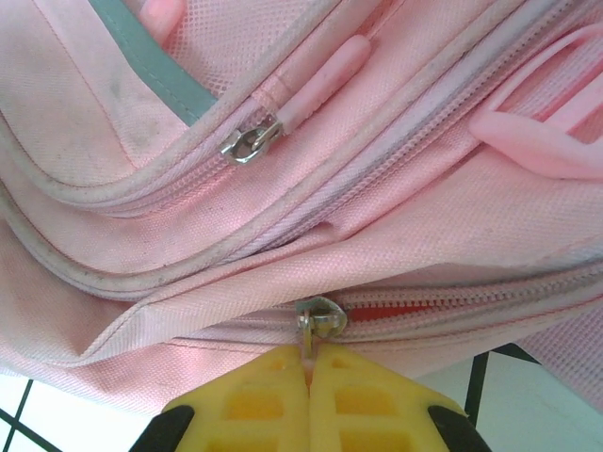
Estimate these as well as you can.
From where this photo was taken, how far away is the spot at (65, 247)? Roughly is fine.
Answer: Close to 119mm.
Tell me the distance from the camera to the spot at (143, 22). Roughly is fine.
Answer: Around 110mm.
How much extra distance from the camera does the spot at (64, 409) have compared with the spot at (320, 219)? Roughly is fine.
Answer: That's about 86mm.
